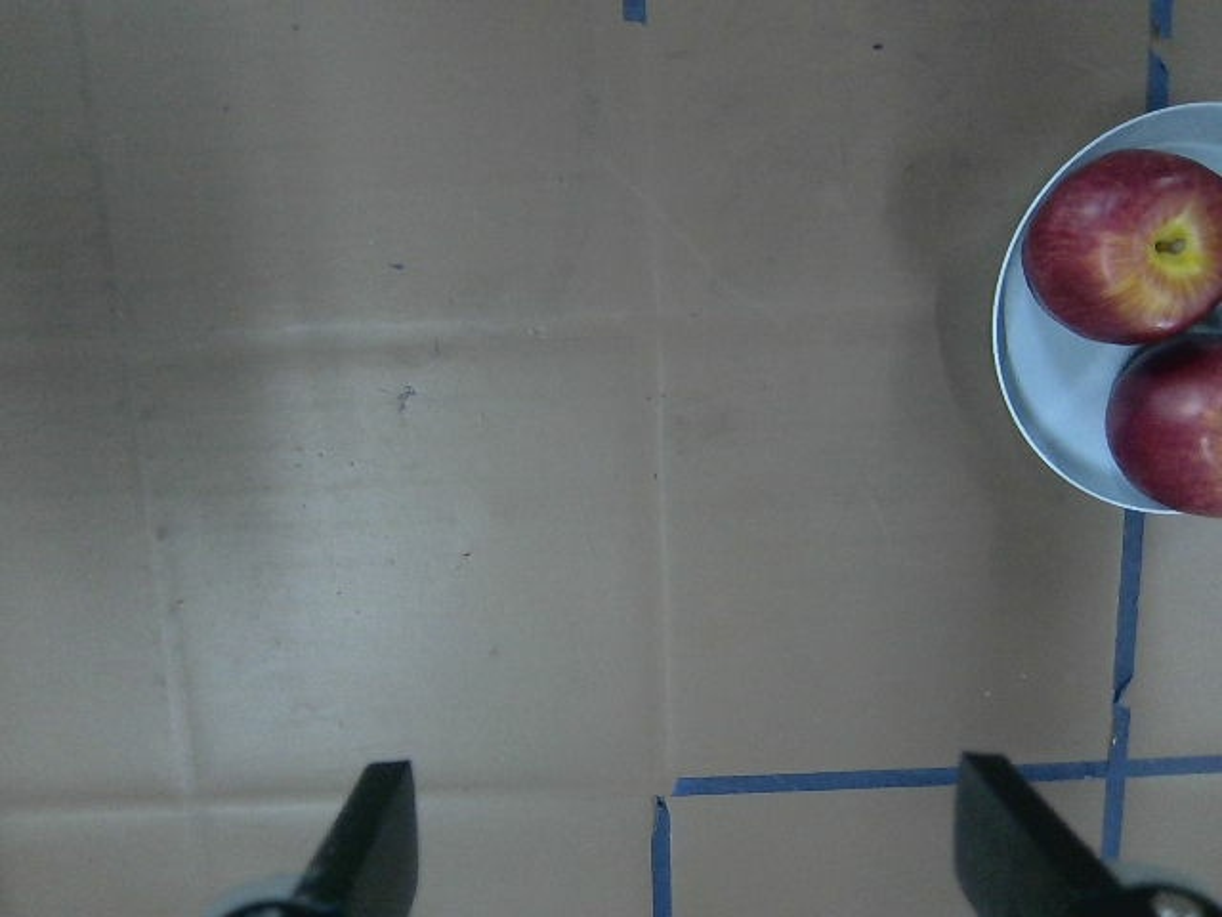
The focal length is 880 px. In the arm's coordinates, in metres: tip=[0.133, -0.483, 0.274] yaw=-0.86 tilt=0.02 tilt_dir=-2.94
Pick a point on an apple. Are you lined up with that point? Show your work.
Apple: at (1121, 249)
Going straight down, the gripper lands at: (647, 515)
Gap right in the image ≈ 0.186 m
Gap up in the image ≈ 0.115 m
Image right, in the arm's axes = (cos(yaw), sin(yaw)) = (cos(-0.86), sin(-0.86)) = (0.652, -0.758)
Image up, in the arm's axes = (-sin(yaw), cos(yaw)) = (0.758, 0.652)
Move = gap right × image right + gap up × image up = 0.186 × (0.652, -0.758) + 0.115 × (0.758, 0.652) = (0.208, -0.066) m
New position = tip + move = (0.133, -0.483) + (0.208, -0.066) = (0.341, -0.549) m
Length of the move = √(0.208² + (-0.066)²) = 0.218 m
Lined up (within 0.02 m)? 0.218 ≥ 0.02, so no
